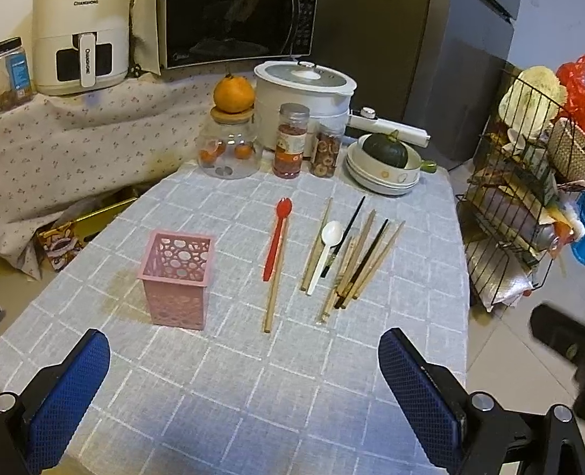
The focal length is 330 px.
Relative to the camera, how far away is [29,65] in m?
0.51

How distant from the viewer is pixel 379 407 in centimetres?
35.9

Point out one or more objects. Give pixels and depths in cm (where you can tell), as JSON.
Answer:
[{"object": "pink perforated utensil holder", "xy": [177, 278]}, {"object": "orange", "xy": [234, 93], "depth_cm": 56.4}, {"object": "tabletop", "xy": [225, 433], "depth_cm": 30.8}, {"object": "white rice cooker", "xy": [304, 89], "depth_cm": 61.7}, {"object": "white spoon", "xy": [329, 241], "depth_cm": 55.2}, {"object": "glass jar", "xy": [228, 151]}]

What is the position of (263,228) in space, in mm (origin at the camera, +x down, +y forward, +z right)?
(-15, 559, -49)

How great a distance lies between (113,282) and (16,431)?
418 millimetres

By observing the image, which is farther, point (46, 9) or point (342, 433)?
point (46, 9)

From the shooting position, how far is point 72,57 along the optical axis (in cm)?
50.8

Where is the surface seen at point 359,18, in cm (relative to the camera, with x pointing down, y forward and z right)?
(-69.7, 88.3, 23.9)

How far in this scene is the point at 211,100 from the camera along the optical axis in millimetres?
815

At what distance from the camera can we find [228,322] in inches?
16.37

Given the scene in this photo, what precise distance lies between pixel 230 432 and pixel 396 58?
39.44 inches

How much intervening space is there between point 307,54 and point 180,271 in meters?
0.78

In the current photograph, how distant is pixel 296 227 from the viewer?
1.888 ft

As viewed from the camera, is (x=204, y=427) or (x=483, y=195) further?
(x=483, y=195)

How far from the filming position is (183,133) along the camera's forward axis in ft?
2.64

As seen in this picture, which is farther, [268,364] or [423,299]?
[423,299]

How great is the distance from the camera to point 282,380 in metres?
0.37

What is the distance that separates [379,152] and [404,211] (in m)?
0.13
